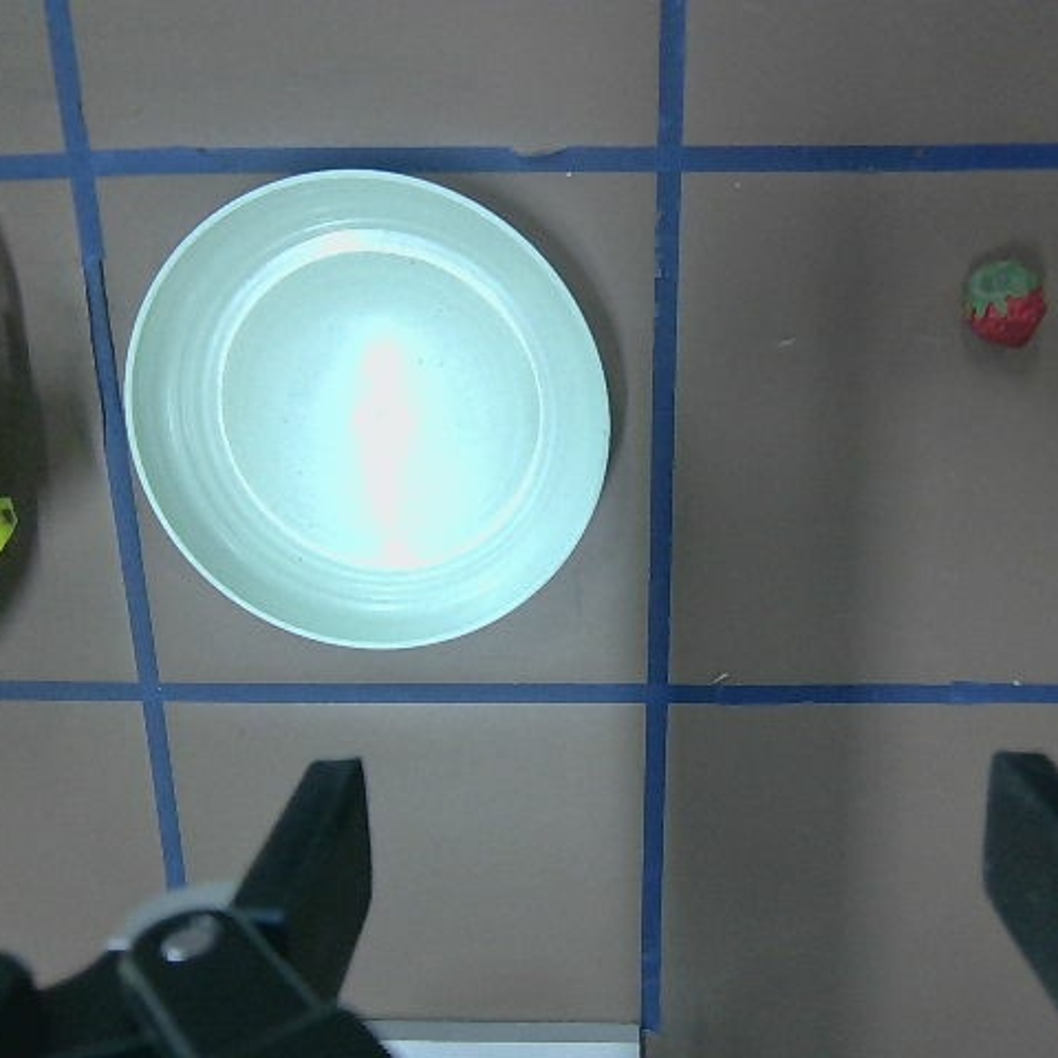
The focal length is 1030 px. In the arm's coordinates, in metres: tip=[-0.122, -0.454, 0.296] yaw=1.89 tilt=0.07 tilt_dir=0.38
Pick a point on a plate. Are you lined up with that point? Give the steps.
Plate: pixel (366, 397)
Where the gripper would land: (640, 425)
Error right in the picture ≈ -0.116 m
Error up in the picture ≈ 0.014 m
Picture right, in the arm's axes = (cos(yaw), sin(yaw)) = (cos(1.89), sin(1.89)) = (-0.314, 0.949)
Picture up, in the arm's axes = (-sin(yaw), cos(yaw)) = (-0.949, -0.314)
Move = error right × picture right + error up × picture up = -0.116 × (-0.314, 0.949) + 0.014 × (-0.949, -0.314) = (0.023, -0.114) m
Target = tip + move = (-0.122, -0.454) + (0.023, -0.114) = (-0.099, -0.568) m
Distance to move = √(0.023² + (-0.114)²) = 0.116 m
Lined up (within 0.02 m)? 0.116 ≥ 0.02, so no
